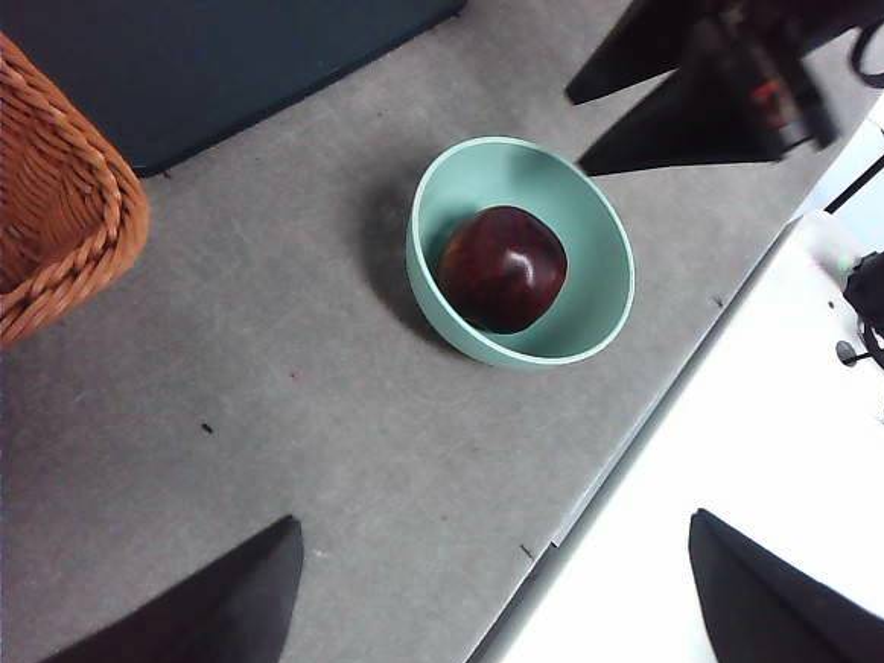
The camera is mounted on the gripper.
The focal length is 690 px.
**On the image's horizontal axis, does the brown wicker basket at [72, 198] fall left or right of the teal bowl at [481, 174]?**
left

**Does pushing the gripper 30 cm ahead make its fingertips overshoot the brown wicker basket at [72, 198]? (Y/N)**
Y

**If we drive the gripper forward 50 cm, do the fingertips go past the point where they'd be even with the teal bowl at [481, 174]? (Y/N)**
Y

